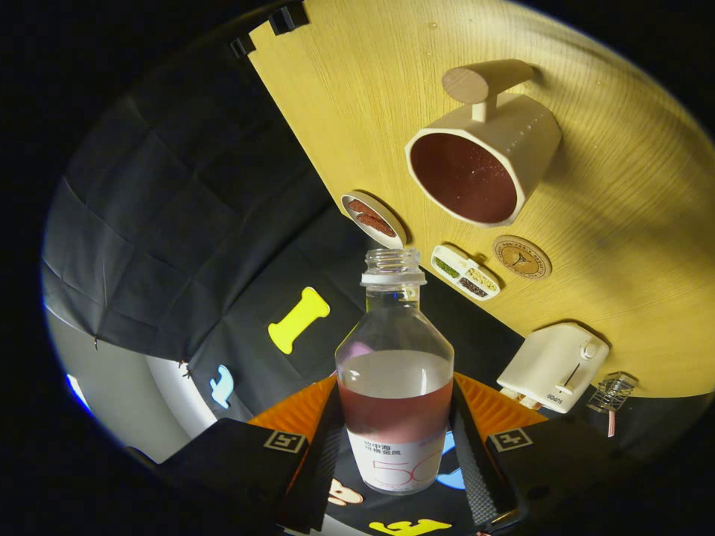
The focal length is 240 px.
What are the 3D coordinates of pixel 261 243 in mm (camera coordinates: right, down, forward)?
(-448, -130, 1072)

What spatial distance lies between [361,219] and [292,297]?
0.489 metres

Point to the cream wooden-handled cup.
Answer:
[487,160]

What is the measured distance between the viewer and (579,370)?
219mm

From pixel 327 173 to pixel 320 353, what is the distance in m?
0.664

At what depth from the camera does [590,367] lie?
0.211 meters

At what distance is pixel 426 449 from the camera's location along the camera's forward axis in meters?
0.090

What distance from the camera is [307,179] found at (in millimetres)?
1006

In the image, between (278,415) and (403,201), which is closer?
(278,415)

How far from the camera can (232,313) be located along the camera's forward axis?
1.095 meters

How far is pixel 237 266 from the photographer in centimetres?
106.2

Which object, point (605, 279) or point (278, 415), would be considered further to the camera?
point (605, 279)

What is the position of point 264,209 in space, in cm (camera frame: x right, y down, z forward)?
(-41.5, -29.0, 98.7)

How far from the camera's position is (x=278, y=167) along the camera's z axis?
2.980 feet

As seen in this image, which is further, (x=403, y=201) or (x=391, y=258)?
(x=403, y=201)

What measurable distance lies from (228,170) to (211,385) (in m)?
1.174

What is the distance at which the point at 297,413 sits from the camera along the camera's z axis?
0.095 m

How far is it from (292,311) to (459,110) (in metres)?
0.936
